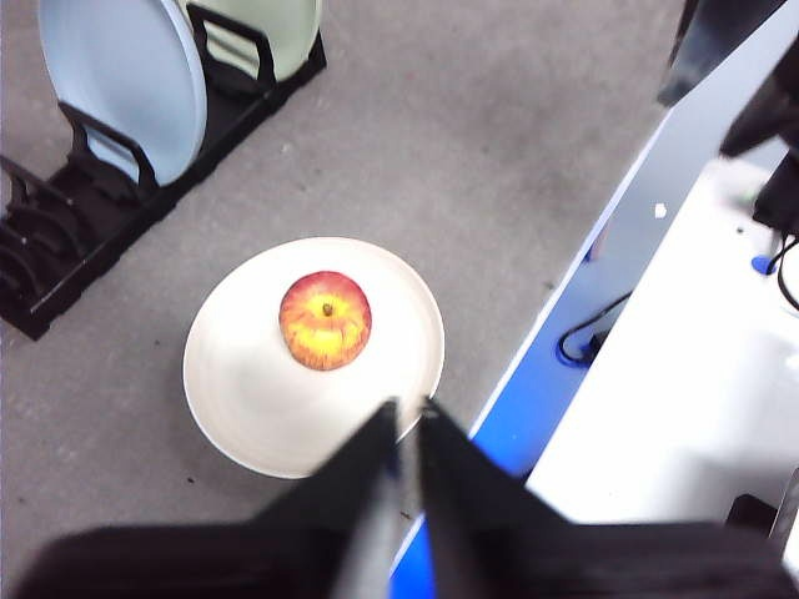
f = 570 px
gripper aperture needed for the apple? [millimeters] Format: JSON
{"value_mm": 70}
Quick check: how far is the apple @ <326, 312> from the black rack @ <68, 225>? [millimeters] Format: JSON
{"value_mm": 265}
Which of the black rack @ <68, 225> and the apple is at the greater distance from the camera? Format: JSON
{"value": "black rack"}
